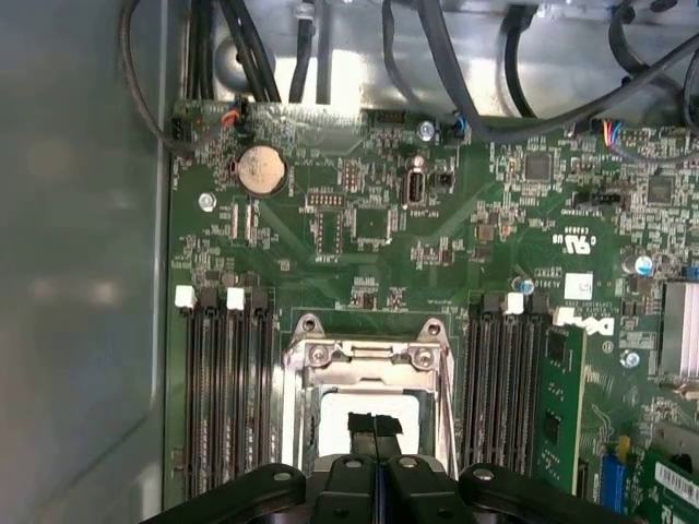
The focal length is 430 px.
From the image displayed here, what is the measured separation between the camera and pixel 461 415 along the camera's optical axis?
198 millimetres

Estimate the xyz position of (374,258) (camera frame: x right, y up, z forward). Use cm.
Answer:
(1.1, 0.4, 19.5)

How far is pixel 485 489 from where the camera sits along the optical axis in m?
0.10

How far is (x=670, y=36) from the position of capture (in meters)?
0.21

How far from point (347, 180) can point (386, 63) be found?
0.208 ft

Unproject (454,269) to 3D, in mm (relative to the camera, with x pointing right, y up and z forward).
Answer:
(48, -1, 197)

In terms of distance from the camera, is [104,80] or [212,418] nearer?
[104,80]

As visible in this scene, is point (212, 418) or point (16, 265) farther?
point (212, 418)

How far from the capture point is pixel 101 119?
13.6cm

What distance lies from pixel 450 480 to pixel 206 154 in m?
0.16

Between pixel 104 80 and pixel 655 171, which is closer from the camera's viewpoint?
pixel 104 80

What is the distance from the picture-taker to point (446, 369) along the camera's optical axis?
0.636 ft

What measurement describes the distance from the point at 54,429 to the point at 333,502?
84 mm

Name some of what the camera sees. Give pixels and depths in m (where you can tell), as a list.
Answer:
- cpu [406,414]
- socket [365,354]: 0.191 m

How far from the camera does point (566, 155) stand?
197mm

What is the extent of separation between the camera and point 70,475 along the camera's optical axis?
0.421ft

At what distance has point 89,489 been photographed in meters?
0.14

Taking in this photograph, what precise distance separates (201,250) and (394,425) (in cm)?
11.1
